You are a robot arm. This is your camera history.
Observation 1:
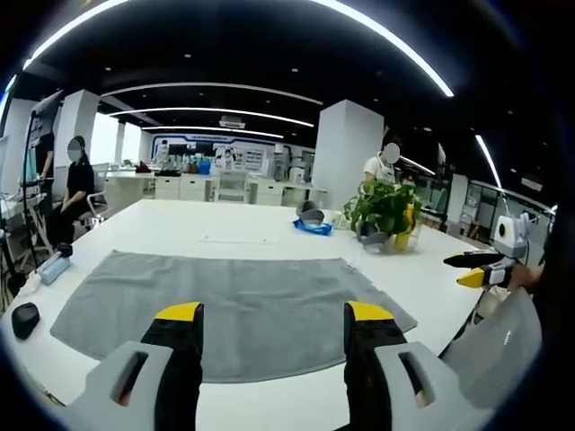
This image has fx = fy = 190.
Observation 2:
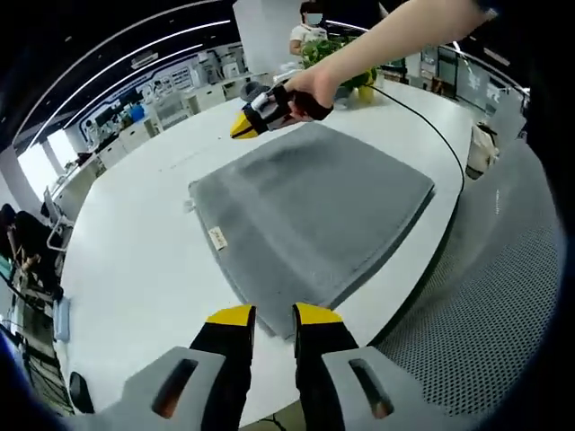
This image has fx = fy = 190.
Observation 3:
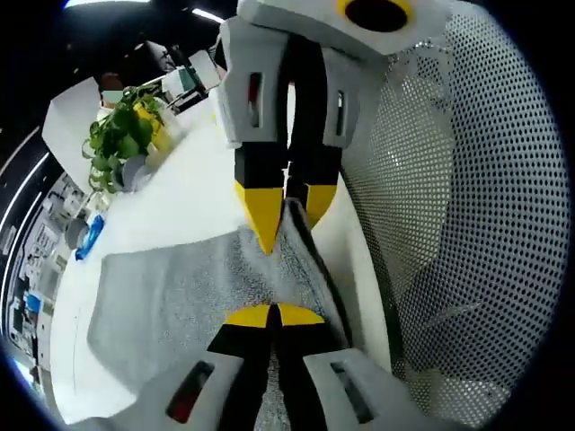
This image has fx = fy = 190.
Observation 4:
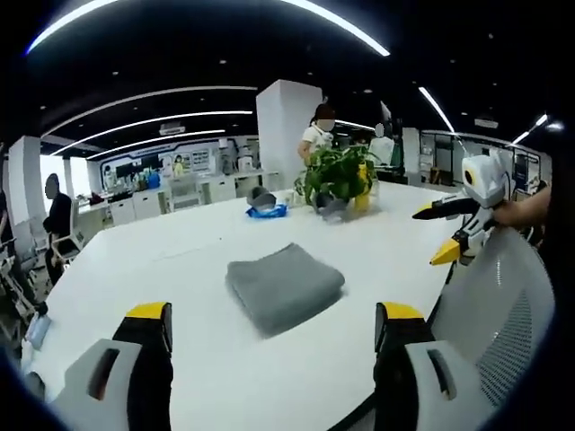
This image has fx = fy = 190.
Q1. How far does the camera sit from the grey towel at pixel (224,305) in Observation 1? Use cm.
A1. Around 31.5 cm

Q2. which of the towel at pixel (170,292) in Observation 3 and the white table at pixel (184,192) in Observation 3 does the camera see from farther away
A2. The white table

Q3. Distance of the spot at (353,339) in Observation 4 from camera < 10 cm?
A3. No

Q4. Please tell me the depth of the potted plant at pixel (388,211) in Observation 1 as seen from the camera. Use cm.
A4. Around 69.2 cm

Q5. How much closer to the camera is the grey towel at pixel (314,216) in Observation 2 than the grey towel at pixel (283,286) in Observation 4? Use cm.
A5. 6.0 cm

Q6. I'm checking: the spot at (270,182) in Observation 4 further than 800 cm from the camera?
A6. No

